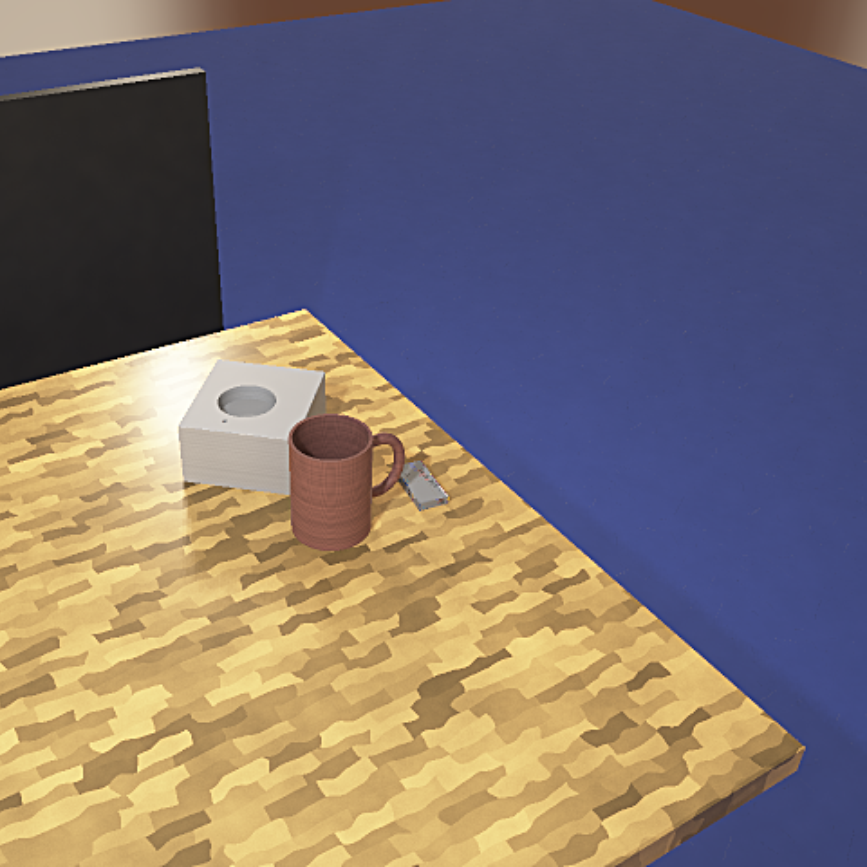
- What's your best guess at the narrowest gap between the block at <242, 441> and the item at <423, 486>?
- 8.0 cm
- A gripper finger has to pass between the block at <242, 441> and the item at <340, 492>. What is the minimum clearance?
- 1.6 cm
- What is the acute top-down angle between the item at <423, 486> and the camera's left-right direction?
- 64 degrees
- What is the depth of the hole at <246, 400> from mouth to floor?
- 1.5 cm
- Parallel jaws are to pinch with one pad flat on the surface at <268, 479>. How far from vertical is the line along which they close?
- 90 degrees
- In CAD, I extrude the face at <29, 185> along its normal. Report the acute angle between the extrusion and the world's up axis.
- 90 degrees
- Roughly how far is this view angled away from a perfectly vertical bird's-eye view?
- 55 degrees
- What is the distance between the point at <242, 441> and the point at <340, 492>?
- 12.3 cm
